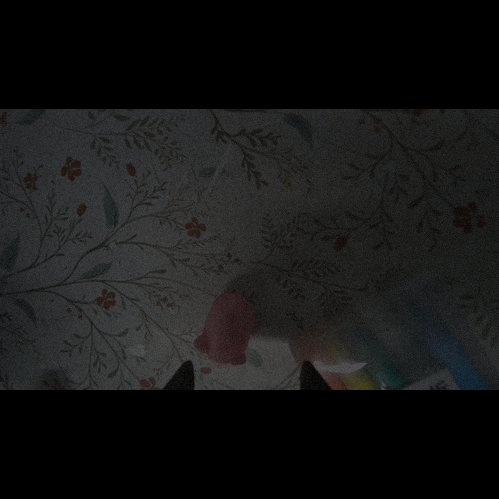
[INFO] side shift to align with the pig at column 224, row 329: 12 millimeters to the left
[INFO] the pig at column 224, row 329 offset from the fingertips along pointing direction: 27 millimeters
